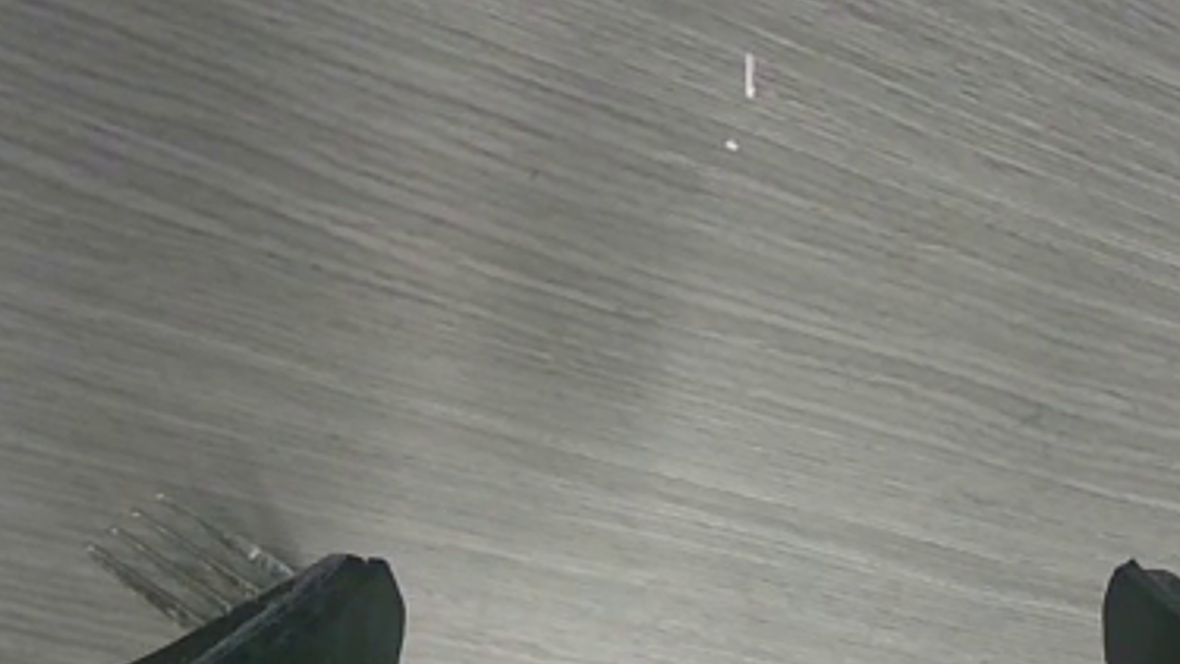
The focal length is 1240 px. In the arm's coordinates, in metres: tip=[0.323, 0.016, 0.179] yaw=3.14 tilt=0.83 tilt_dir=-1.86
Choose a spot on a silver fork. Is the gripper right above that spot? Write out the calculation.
Silver fork: pixel (190, 568)
Going straight down, the gripper lands at: (558, 454)
Error right in the picture ≈ -0.085 m
Error up in the picture ≈ -0.024 m
Picture right, in the arm's axes = (cos(yaw), sin(yaw)) = (cos(3.14), sin(3.14)) = (-1.000, 0.002)
Picture up, in the arm's axes = (-sin(yaw), cos(yaw)) = (-0.002, -1.000)
Move = error right × picture right + error up × picture up = -0.085 × (-1.000, 0.002) + (-0.024) × (-0.002, -1.000) = (0.085, 0.024) m
Target = tip + move = (0.323, 0.016) + (0.085, 0.024) = (0.408, 0.040) m
Distance to move = √(0.085² + 0.024²) = 0.088 m
Lined up (within 0.02 m)? 0.088 ≥ 0.02, so no
